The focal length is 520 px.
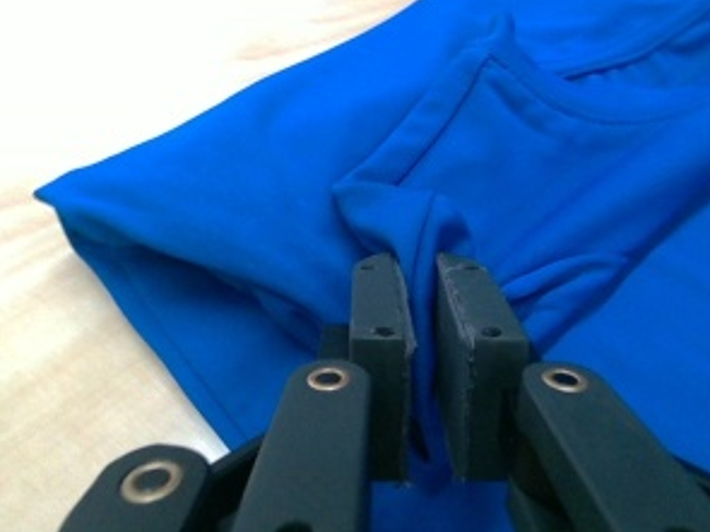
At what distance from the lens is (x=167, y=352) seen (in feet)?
0.34

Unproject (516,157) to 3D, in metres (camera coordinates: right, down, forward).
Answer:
(0.042, -0.028, 0.134)

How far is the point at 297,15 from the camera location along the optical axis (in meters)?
0.19

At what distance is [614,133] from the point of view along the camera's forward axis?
0.14 m

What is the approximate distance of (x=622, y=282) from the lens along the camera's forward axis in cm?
11.2

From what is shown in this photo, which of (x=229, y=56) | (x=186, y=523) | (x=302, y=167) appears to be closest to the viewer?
(x=186, y=523)

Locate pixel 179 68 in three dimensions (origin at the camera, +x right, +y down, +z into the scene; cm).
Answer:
(-5.8, -6.5, 17.2)

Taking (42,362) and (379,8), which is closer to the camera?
(42,362)

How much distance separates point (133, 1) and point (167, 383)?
15.9 centimetres

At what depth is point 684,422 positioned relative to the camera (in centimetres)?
9.1

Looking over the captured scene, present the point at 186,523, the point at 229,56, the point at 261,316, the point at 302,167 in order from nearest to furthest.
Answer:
the point at 186,523 → the point at 261,316 → the point at 302,167 → the point at 229,56

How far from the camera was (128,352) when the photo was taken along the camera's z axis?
4.53 inches

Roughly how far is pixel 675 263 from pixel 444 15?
0.378 feet

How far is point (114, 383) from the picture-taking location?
0.376 ft

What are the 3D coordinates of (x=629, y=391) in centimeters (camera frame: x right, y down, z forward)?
(5.0, 2.3, 9.4)

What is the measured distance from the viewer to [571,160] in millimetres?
135

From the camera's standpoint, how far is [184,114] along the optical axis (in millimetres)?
160

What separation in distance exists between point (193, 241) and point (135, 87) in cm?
9.1

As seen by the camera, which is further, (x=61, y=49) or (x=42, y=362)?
(x=61, y=49)

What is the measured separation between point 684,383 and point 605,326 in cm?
1.7

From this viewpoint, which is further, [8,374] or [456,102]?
[456,102]

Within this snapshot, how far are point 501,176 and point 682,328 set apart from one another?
0.05 meters
